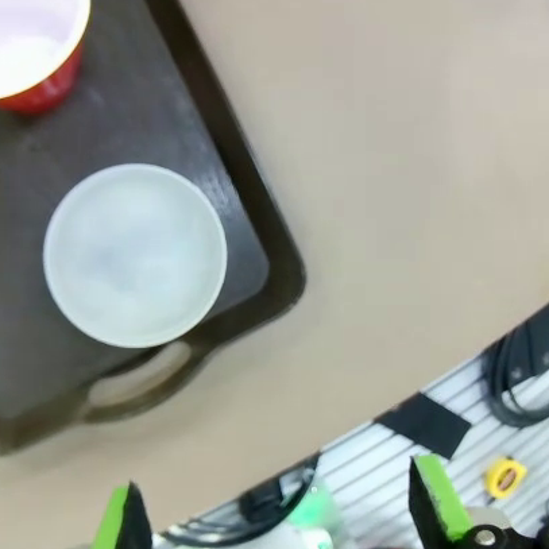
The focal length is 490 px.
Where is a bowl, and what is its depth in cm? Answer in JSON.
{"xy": [134, 255], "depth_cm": 31.8}
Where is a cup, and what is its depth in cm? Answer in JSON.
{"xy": [6, 30], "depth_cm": 21.2}
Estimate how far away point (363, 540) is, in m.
0.585
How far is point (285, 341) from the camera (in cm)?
38.3
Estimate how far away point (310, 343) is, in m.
0.386
